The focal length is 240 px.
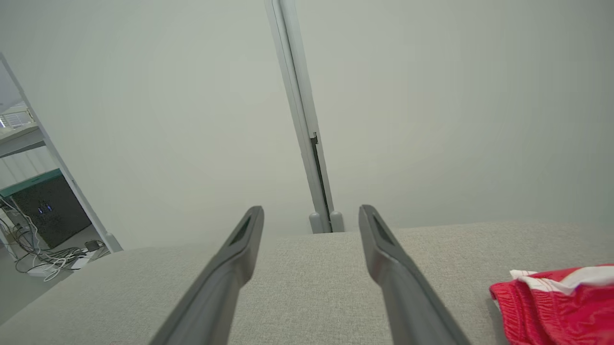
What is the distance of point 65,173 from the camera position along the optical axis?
0.940 meters

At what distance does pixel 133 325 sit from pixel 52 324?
0.211 metres

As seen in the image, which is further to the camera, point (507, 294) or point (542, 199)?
point (542, 199)

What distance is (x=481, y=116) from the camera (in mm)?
570

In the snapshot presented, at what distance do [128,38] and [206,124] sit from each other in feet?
1.085

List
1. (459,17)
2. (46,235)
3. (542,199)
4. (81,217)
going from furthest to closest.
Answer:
(81,217) > (46,235) > (542,199) > (459,17)

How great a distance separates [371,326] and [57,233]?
214.6cm

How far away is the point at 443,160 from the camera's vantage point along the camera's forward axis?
631 mm

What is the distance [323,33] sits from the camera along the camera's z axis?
0.577 m

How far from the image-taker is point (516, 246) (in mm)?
312

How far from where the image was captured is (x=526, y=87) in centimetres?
52.6

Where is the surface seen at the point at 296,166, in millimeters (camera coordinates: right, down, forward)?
(-31, -75, 734)

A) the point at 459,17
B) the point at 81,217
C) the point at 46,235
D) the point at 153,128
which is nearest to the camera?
the point at 459,17

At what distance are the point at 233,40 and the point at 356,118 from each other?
39.3 cm

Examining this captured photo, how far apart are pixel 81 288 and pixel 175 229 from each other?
466 millimetres

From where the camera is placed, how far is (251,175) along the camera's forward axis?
30.64 inches

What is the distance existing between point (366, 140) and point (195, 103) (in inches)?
20.61

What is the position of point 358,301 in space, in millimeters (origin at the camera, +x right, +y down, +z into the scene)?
(63, 133, 284)

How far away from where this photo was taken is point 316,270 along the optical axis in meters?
0.354

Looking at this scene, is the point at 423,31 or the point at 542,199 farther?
the point at 542,199

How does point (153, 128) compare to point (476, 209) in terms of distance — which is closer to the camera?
point (476, 209)

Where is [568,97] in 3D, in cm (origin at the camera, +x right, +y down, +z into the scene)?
(60.8, -21.6, 51.4)

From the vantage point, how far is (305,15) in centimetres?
56.9
